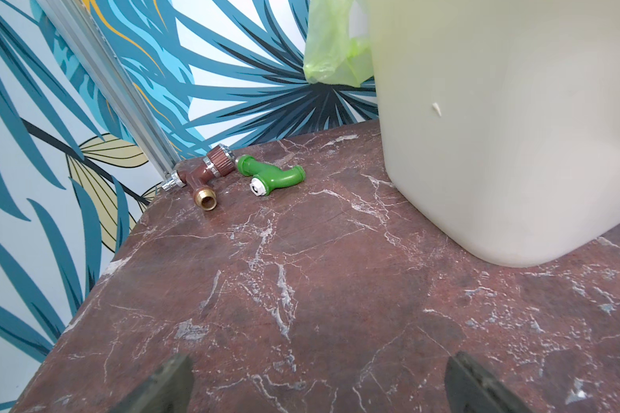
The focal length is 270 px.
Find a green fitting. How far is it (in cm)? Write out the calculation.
Position in the image: (269, 178)
Opposite edges: (265, 195), (271, 164)
Size in pixels = √((271 − 265)² + (195 − 164)²) = 32 px
Actual size ≈ 3.8 cm
Distance from the camera = focal length × actual size ÷ size in pixels = 270 × 3.8 ÷ 32 = 32.1 cm
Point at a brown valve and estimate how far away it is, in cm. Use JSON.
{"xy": [217, 165], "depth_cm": 36.9}
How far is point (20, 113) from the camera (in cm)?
29.9
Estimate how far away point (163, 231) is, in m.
0.333
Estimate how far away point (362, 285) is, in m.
0.220
